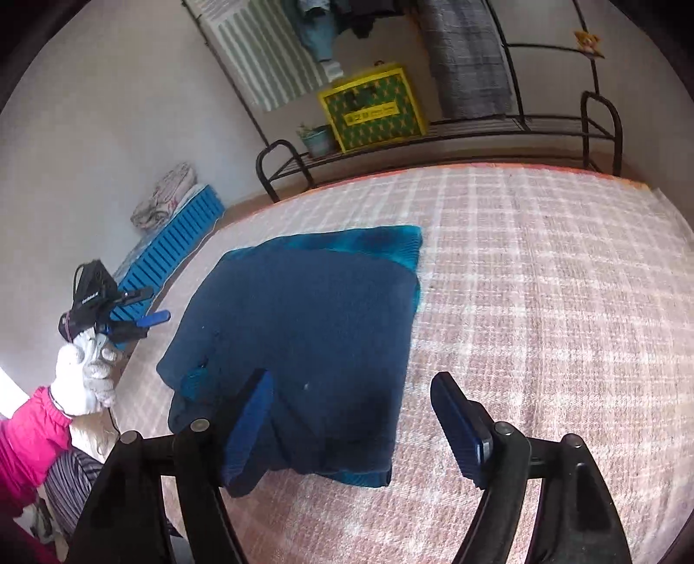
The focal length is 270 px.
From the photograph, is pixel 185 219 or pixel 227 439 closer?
pixel 227 439

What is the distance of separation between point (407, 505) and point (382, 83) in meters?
1.00

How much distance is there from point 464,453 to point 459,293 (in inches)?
7.61

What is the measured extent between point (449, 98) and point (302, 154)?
86.8 cm

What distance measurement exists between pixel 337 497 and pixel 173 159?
8.108 ft

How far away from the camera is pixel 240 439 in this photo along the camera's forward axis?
76 mm

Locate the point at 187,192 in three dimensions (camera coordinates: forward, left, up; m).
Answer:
(1.718, 1.296, 0.874)

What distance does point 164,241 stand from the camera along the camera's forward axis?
156.3 cm

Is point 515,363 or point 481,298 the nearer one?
point 515,363

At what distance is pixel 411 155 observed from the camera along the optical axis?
1.15 metres

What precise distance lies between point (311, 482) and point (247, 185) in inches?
79.61

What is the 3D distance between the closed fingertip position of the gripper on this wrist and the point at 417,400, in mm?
94

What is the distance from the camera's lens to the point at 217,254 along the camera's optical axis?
0.63 meters

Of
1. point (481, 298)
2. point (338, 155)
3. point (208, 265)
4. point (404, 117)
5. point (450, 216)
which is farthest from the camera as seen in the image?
point (338, 155)

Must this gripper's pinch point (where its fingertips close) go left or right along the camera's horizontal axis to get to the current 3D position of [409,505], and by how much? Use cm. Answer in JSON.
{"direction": "right", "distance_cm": 4.1}

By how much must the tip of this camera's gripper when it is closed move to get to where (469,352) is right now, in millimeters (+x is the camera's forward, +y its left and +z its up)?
(76, -99, -5)

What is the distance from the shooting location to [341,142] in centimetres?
89.7

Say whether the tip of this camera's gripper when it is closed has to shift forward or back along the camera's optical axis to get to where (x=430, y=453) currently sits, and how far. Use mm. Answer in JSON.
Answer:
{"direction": "forward", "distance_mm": 36}

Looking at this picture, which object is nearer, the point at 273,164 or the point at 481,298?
the point at 481,298

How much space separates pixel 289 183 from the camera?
163.1 cm

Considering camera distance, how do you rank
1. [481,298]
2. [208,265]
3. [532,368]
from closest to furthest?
[532,368]
[481,298]
[208,265]

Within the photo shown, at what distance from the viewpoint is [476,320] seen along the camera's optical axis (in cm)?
22.0

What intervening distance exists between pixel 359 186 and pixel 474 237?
0.917ft

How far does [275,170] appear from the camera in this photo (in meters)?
1.59

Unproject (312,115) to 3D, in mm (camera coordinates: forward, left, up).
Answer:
(1134, 196, 974)

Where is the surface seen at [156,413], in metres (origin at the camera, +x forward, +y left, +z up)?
(0.344, 0.335, -0.192)

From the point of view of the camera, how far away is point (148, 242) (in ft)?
5.09
